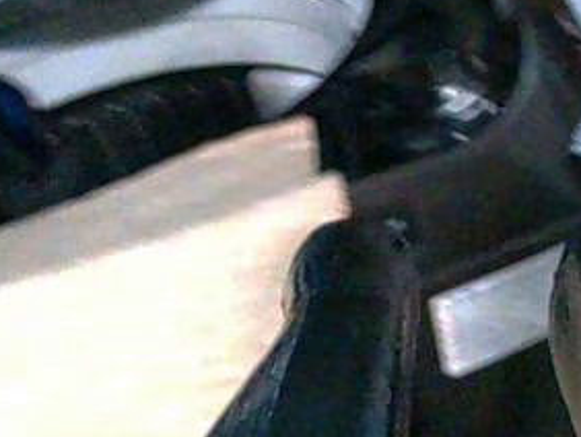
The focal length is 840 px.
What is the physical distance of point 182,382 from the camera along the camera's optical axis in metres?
0.34

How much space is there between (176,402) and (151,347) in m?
0.03

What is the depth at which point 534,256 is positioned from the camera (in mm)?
349

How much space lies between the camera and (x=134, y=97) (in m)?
0.78

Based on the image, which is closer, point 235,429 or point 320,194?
point 235,429

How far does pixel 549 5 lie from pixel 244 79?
1.517ft

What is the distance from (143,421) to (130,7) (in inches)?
17.54

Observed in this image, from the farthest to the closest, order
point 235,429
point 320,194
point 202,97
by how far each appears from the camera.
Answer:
point 202,97, point 320,194, point 235,429

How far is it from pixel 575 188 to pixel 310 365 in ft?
0.97

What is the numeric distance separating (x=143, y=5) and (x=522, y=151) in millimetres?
451

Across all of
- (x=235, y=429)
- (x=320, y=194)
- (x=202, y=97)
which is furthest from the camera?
(x=202, y=97)

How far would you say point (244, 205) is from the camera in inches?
12.62

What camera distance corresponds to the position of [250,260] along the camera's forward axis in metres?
0.32

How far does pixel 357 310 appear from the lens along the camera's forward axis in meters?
0.08

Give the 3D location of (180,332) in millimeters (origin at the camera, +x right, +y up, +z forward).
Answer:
(-40, -43, 328)

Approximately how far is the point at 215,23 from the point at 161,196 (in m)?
0.38

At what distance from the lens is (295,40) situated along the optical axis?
671 millimetres

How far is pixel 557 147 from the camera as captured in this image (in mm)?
335

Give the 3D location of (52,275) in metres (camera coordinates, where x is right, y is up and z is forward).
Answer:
(-0.083, -0.020, 0.313)

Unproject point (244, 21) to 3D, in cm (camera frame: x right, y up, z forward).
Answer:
(-3.6, 16.0, 68.2)

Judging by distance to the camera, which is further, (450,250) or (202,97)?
(202,97)

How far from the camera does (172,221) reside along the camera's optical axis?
326 millimetres
